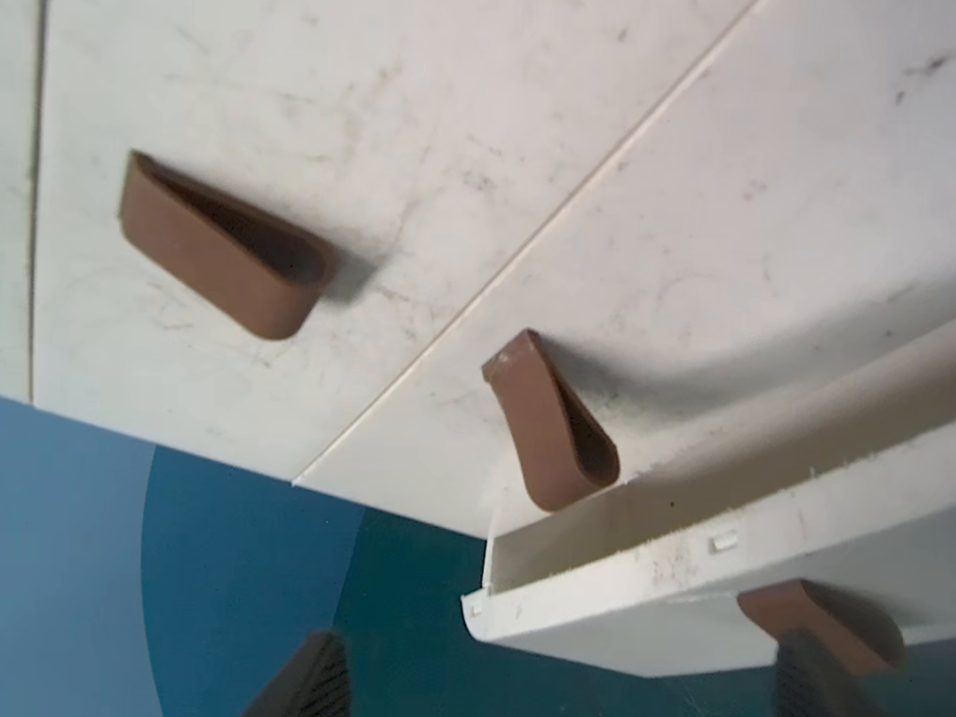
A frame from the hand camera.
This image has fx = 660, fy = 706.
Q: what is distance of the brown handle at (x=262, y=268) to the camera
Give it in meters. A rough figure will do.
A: Approximately 0.11 m.
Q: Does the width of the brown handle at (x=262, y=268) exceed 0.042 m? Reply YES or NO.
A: NO
